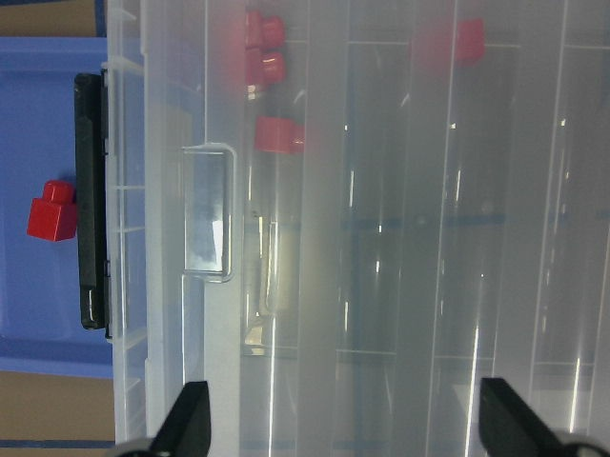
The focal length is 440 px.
Is point (103, 148) at a shallower depth than point (70, 313)? -> Yes
So how far away from us is point (1, 316) in this picture? Answer in a sentence. -> Point (1, 316) sits about 18.6 inches away.
Distance from camera: which is greater, point (91, 281) or point (28, 376)? Answer in a sentence. -> Point (28, 376) is further.
